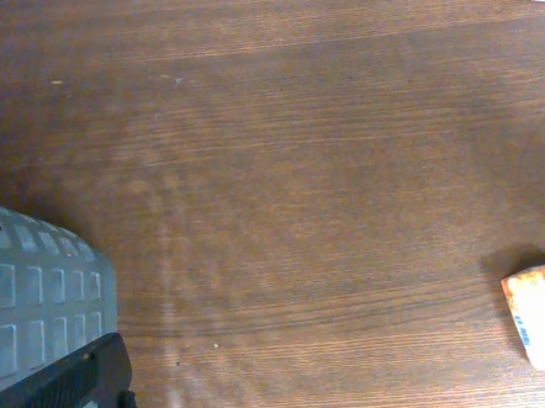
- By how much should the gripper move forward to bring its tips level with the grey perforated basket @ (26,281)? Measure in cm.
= 12.6
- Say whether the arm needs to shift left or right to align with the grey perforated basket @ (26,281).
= left
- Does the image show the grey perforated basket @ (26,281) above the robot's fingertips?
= yes
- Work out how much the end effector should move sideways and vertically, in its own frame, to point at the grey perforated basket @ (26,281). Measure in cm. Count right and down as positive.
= -18.5, 7.1
